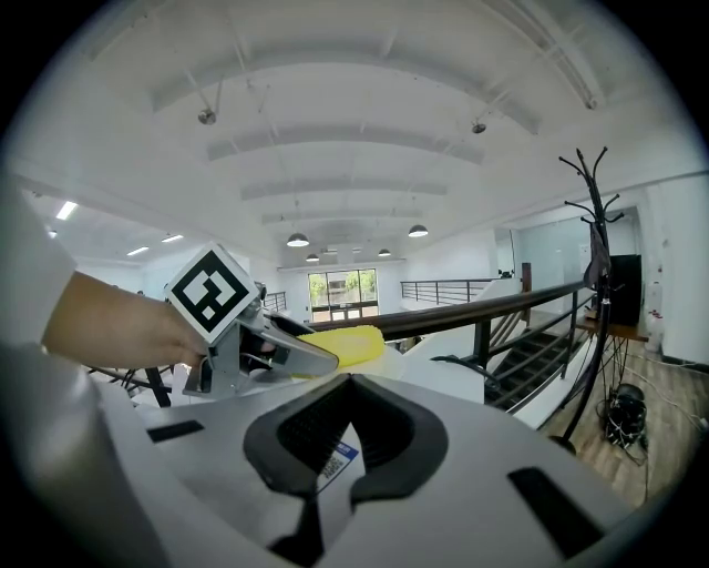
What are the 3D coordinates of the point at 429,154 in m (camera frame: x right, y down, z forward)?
(1.520, -2.722, 2.736)

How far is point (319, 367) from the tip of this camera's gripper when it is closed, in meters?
0.09

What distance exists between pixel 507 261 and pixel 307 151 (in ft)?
18.62

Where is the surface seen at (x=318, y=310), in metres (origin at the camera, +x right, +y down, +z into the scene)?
(-1.492, 0.910, 6.755)

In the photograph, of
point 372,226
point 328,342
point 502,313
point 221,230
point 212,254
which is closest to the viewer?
point 212,254

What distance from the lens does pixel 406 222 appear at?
5.66 m

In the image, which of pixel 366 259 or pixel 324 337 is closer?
pixel 324 337

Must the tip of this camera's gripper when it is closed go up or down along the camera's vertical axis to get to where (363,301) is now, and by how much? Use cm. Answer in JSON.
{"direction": "down", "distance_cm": 50.0}

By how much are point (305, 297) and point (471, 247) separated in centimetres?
603.1

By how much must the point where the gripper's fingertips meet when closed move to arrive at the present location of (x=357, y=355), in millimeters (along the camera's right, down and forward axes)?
(10, 41, 117)

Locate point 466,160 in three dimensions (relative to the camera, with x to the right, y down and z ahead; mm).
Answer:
(2451, -2792, 2739)

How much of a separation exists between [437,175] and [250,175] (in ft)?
14.02

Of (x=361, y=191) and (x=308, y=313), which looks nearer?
(x=361, y=191)

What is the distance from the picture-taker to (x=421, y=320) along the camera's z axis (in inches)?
19.06

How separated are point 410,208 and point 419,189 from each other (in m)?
1.04

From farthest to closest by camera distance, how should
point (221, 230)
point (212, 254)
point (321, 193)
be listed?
point (321, 193) → point (221, 230) → point (212, 254)

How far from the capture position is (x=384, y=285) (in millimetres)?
6971

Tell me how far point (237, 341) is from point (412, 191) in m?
4.87

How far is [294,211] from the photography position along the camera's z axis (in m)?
4.57

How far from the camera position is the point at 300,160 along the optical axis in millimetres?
2730

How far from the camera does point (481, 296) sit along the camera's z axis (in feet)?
7.28

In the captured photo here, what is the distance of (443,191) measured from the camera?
4.00m

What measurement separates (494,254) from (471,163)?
218.5cm

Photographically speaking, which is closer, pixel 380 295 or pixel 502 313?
pixel 502 313

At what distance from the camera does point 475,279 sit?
12.500 ft

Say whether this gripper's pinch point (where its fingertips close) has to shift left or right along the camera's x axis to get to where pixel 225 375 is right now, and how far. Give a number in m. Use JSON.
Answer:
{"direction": "left", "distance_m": 0.132}

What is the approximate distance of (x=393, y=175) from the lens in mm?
3514
